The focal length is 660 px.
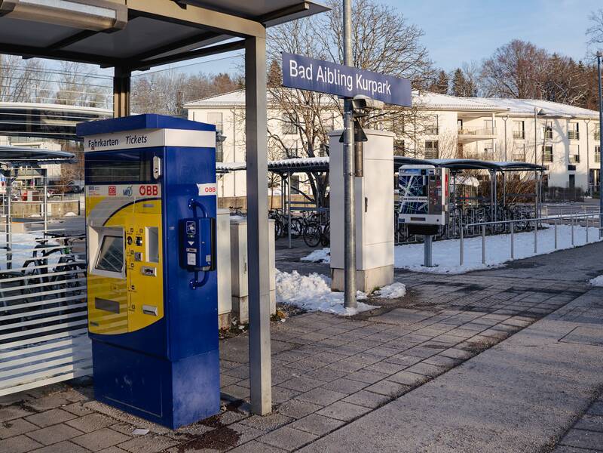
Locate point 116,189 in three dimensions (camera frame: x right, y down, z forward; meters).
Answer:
(-1.32, -0.27, 4.73)

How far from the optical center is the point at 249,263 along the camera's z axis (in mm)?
4762

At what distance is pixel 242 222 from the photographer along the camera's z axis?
7840mm

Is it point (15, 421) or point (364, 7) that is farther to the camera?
point (364, 7)

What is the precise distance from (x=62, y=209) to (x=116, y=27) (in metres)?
4.99

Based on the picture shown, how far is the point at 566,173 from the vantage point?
61375 millimetres

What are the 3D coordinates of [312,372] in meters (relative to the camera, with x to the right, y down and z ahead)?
(0.10, 1.29, 5.86)

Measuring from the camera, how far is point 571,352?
21.2 ft

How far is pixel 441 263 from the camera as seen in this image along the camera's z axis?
13758 millimetres

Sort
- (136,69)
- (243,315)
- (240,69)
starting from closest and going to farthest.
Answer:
(136,69)
(243,315)
(240,69)

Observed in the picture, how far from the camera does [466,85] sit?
76.6 metres

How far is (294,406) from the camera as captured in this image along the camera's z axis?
4.93 meters

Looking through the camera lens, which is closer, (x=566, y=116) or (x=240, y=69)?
(x=240, y=69)

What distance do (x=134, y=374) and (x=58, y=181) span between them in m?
3.47

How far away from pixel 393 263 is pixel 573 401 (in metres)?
5.58

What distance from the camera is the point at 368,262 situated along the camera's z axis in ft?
32.7

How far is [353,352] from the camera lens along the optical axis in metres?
6.60

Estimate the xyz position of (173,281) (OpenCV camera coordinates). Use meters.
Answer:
(-0.85, 0.37, 4.43)

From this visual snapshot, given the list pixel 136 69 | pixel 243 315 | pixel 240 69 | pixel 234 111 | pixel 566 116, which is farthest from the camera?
pixel 566 116

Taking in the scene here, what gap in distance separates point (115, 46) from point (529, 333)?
5196 mm

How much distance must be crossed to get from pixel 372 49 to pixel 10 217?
69.1ft

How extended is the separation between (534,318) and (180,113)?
4.90 m

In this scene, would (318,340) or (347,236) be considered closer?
(318,340)
